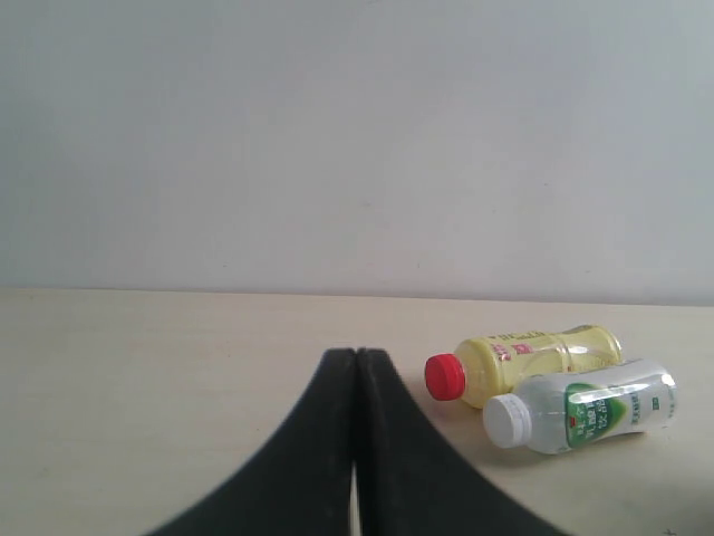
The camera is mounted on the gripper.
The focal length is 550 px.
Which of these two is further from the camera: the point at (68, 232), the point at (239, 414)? The point at (68, 232) is further.
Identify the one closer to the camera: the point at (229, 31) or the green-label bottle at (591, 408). The green-label bottle at (591, 408) is closer to the camera.
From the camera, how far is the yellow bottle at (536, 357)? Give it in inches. The camera is 20.0 in from the yellow bottle at (536, 357).
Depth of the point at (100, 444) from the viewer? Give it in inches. Maybe 16.8 in.
